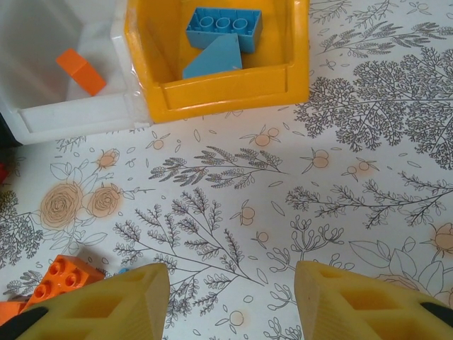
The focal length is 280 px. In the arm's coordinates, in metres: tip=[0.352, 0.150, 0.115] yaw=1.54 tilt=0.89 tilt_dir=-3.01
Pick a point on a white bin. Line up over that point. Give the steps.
White bin: at (71, 117)
Where the gripper would land: (261, 285)
Offset right in the picture ≈ -0.136 m
Offset up in the picture ≈ 0.122 m
Picture right, in the arm's axes = (cos(yaw), sin(yaw)) = (cos(1.54), sin(1.54)) = (0.031, 1.000)
Picture up, in the arm's axes = (-sin(yaw), cos(yaw)) = (-1.000, 0.031)
Move = offset right × picture right + offset up × picture up = -0.136 × (0.031, 1.000) + 0.122 × (-1.000, 0.031) = (-0.126, -0.132) m
New position = tip + move = (0.352, 0.150) + (-0.126, -0.132) = (0.226, 0.018) m
Distance to move = √((-0.126)² + (-0.132)²) = 0.182 m
Lined up to begin with (within 0.02 m)? 0.182 ≥ 0.02, so no
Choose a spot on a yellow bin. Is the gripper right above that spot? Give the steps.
Yellow bin: at (226, 88)
Where the gripper would land: (261, 285)
Offset right in the picture ≈ -0.012 m
Offset up in the picture ≈ 0.130 m
Picture right, in the arm's axes = (cos(yaw), sin(yaw)) = (cos(1.54), sin(1.54)) = (0.031, 1.000)
Picture up, in the arm's axes = (-sin(yaw), cos(yaw)) = (-1.000, 0.031)
Move = offset right × picture right + offset up × picture up = -0.012 × (0.031, 1.000) + 0.130 × (-1.000, 0.031) = (-0.130, -0.008) m
New position = tip + move = (0.352, 0.150) + (-0.130, -0.008) = (0.222, 0.142) m
Distance to move = √((-0.130)² + (-0.008)²) = 0.130 m
Lined up (within 0.02 m)? 0.130 ≥ 0.02, so no
